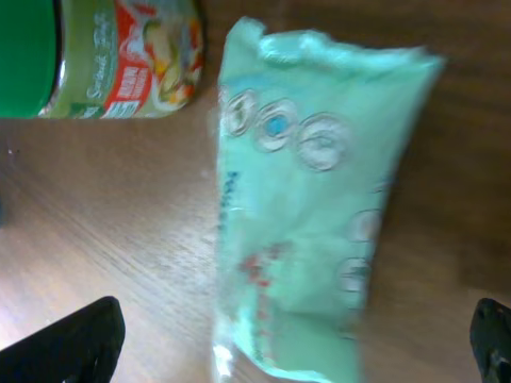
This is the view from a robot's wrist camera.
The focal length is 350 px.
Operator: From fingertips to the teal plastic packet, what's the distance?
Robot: 0.061 metres.
